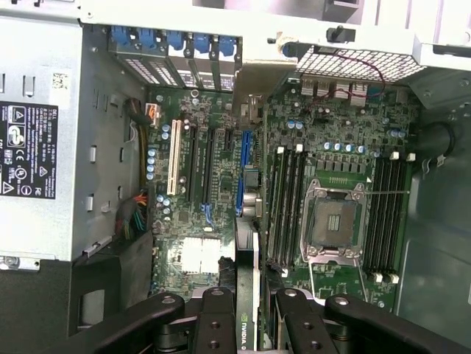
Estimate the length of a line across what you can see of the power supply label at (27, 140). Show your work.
Real span ~ 6.4 cm
Opposite edges: (26, 197), (29, 103)
Apparent span = sqrt((29 - 26)**2 + (197 - 103)**2) = 94 px
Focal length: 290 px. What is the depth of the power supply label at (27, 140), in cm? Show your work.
Depth = focal length * real span / apparent span = 290 * 6.4 / 94 = 19.7 cm
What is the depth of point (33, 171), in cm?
19.8
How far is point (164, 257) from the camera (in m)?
0.351
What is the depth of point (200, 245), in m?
0.349
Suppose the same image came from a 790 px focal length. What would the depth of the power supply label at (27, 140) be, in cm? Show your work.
Depth = focal length * real span / apparent span = 790 * 6.4 / 94 = 53.8 cm
